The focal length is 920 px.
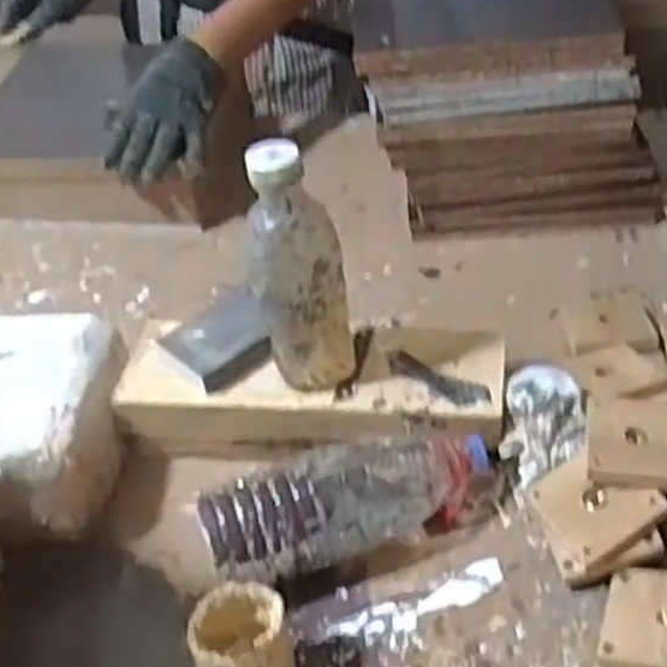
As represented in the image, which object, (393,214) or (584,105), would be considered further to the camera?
(393,214)

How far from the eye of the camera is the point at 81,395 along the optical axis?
2.654 ft

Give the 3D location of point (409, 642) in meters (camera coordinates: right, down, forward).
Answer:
(0.058, 0.235, 0.691)

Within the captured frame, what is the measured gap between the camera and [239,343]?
0.845 m

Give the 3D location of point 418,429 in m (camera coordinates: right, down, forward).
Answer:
(0.073, 0.082, 0.779)

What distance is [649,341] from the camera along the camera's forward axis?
87.8cm

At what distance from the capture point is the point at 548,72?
0.983 m

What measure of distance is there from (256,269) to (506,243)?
1.379 ft

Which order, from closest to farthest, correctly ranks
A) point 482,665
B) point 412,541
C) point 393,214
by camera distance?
point 482,665
point 412,541
point 393,214

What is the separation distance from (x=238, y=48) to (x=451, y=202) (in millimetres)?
379

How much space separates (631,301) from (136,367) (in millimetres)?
502

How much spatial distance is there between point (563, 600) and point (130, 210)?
2.313 ft

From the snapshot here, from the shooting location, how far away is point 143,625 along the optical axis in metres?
0.722

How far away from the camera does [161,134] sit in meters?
1.072

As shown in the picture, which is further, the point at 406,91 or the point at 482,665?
the point at 406,91

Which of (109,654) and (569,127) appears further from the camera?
(569,127)

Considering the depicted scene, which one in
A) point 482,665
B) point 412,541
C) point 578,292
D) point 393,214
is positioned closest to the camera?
point 482,665

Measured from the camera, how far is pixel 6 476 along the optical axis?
0.743 metres

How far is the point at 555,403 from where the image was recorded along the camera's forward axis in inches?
30.00

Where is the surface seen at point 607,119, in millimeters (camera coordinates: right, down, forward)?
(306, -239, 1014)

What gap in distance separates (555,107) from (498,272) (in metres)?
0.191

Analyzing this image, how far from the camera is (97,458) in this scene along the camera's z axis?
81.2 cm

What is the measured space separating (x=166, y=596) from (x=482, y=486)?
281 millimetres
